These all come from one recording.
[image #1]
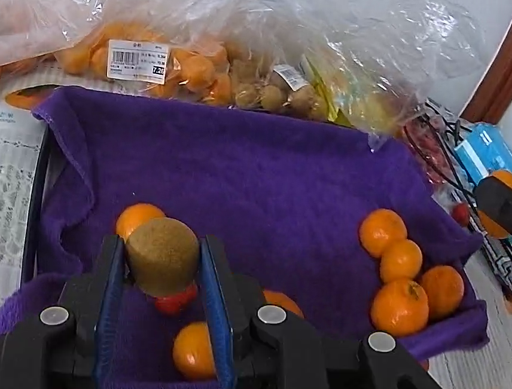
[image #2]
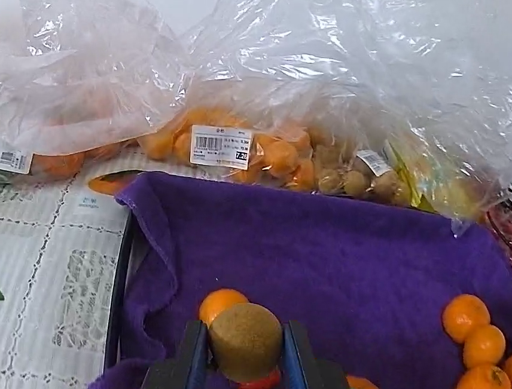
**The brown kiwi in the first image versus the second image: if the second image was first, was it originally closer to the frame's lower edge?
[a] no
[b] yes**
[b] yes

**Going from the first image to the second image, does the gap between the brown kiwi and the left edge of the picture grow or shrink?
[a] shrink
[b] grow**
[b] grow

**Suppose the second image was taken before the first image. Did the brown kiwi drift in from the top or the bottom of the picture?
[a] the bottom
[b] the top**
[a] the bottom

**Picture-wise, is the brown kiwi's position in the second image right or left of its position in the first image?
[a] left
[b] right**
[b] right

